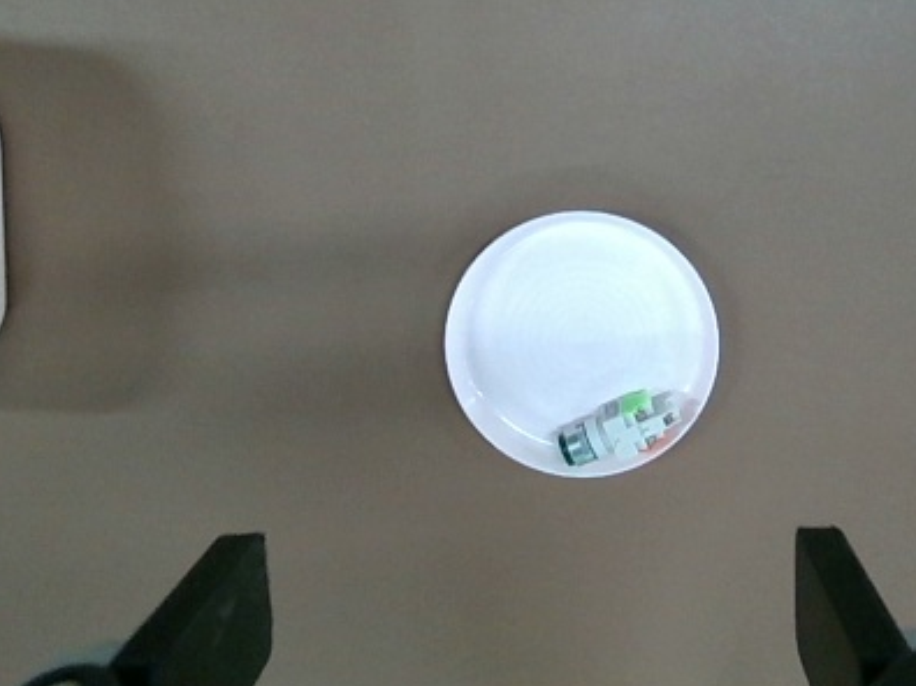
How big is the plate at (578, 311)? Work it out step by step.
Physical size ≈ 18.3 cm
Opposite edges: (446, 344), (717, 344)
Size in the image = 717 − 446 = 271 px
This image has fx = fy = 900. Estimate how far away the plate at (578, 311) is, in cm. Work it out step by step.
Depth = focal length × physical size ÷ size in the image = 900 × 18.3 ÷ 271 = 60.8 cm
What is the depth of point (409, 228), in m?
0.61
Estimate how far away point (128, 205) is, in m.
0.61
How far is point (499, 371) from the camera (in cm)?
62.0
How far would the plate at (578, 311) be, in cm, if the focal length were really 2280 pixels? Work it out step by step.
Depth = focal length × physical size ÷ size in the image = 2280 × 18.3 ÷ 271 = 154.0 cm
